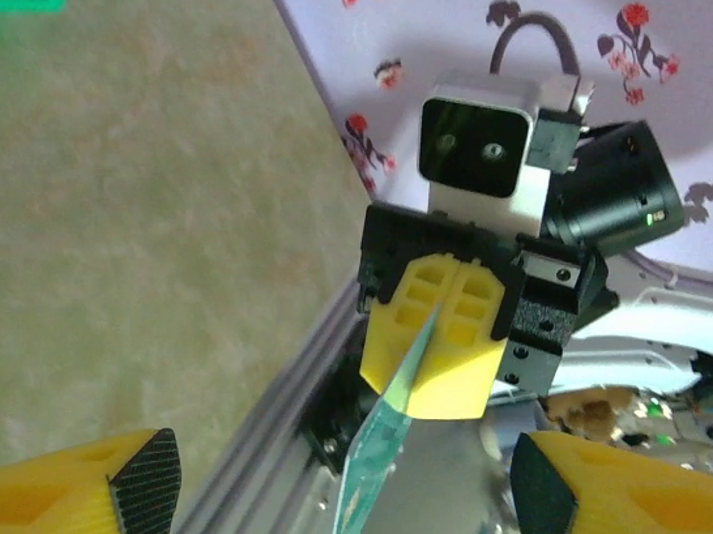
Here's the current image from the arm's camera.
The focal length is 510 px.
Find how much deeper the point at <295, 389> is than the point at <165, 364> in this image.
About 12.2 cm
Estimate, in the real 3D scene, the distance from the point at <401, 13> to the point at <295, 389>.
About 51.1 cm
Could you estimate how far the point at <257, 300> is from the camera?
About 47.6 cm
How far does the point at <316, 325> lie from the point of view of this shot?
About 54.8 cm
